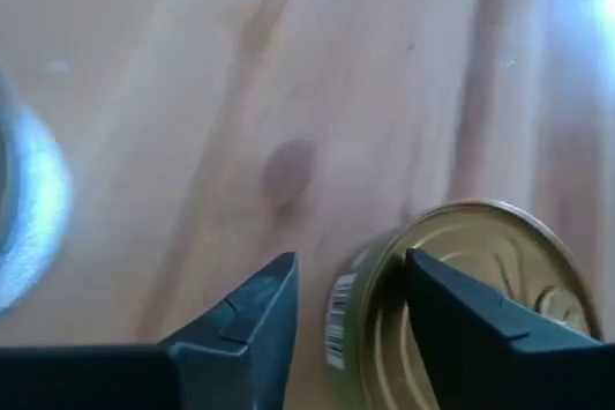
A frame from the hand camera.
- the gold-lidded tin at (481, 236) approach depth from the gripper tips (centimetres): 0.6
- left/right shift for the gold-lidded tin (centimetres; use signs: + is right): 3.7
